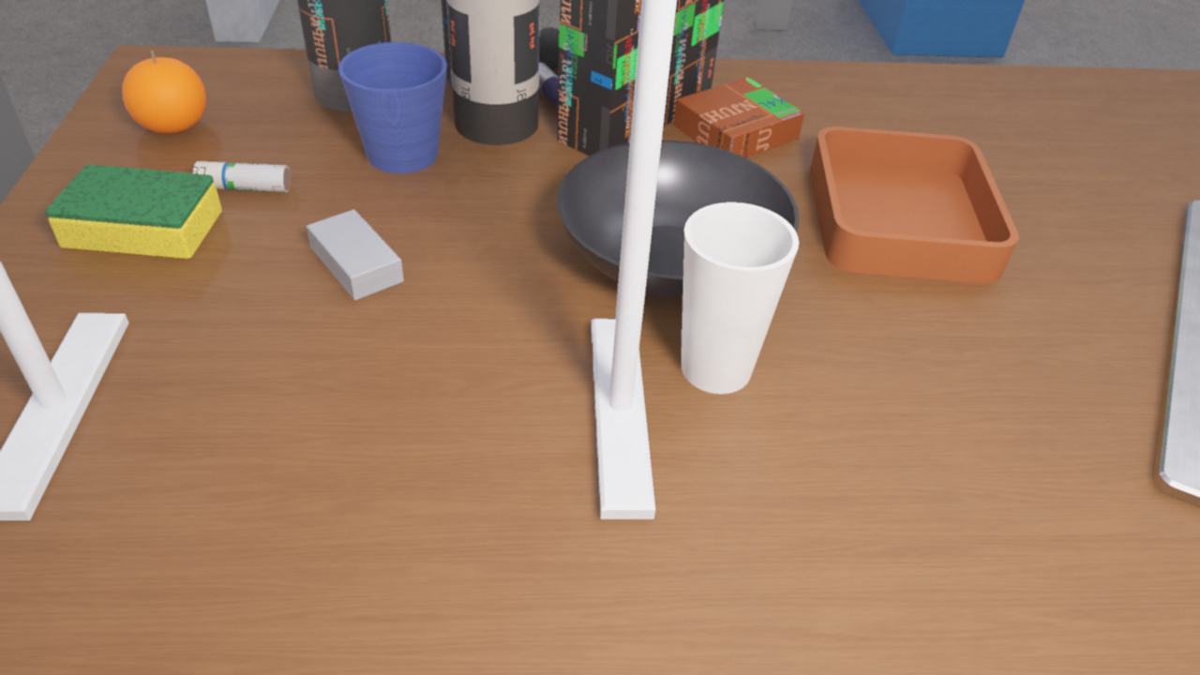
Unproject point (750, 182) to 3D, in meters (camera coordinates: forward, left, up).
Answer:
(0.719, -0.117, 0.121)

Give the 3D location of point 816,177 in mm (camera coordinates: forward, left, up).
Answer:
(775, -181, 134)

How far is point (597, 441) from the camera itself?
55.7 cm

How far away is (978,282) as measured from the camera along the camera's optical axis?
0.700 m

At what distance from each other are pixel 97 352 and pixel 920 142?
0.653 meters

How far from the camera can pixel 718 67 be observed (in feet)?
3.091

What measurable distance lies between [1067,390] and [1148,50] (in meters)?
2.379

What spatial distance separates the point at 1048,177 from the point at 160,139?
774 mm

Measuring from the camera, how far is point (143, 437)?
54.9 centimetres

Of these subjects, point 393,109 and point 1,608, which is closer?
point 1,608

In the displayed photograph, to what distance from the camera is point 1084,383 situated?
0.624m

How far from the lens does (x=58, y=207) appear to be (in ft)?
2.152

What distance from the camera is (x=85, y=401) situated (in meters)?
0.561

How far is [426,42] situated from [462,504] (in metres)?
2.022

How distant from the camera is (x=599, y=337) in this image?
24.26 inches

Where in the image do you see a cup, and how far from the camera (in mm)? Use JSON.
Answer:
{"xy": [397, 113], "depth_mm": 723}

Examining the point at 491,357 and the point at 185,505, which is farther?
the point at 491,357

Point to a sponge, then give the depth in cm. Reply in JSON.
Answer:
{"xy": [135, 211], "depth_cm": 65.7}

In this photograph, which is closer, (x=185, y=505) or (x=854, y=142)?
(x=185, y=505)
